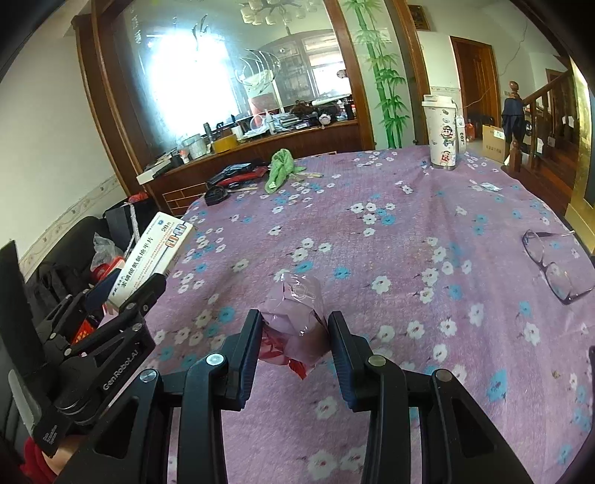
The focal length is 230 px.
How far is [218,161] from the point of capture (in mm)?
875

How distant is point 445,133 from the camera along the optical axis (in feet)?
1.247

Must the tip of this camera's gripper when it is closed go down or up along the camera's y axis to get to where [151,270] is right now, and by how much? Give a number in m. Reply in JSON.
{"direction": "up", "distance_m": 0.025}

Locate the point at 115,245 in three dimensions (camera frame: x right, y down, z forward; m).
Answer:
(-1.018, -0.066, 1.011)

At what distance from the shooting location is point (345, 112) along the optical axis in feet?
2.403

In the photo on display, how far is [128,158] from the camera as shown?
114.3 cm

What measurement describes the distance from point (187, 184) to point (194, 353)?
1.002 metres

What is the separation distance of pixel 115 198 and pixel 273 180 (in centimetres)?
151.8

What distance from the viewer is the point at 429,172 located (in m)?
0.430

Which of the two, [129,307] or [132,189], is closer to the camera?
[129,307]

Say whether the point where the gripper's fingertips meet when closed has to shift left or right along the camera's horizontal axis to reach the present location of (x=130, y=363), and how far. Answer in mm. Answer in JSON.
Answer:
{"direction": "left", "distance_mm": 97}

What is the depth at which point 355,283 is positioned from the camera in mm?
258

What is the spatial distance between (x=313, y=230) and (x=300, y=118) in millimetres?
639

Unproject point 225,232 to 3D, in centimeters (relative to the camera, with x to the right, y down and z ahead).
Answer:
(-13.5, -4.8, 43.9)

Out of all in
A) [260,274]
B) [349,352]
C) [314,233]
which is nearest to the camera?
[349,352]

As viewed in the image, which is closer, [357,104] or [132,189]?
[357,104]

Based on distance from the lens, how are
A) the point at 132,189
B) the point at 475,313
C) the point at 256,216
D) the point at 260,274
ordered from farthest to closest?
the point at 132,189
the point at 256,216
the point at 260,274
the point at 475,313

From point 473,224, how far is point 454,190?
4.86 inches

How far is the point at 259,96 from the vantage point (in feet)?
2.722

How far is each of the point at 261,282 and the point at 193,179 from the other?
2.969 ft

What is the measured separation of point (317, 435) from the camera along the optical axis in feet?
0.464

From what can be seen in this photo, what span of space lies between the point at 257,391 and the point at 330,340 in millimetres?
126

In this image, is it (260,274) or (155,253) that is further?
(260,274)

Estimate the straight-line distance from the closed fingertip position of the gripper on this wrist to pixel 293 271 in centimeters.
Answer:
17.5

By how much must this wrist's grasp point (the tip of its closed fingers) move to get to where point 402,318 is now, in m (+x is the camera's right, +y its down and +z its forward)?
(0.108, 0.025, 0.074)

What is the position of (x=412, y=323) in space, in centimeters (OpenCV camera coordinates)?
(11.8, 6.5, 19.6)

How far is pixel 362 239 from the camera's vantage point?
1.046ft
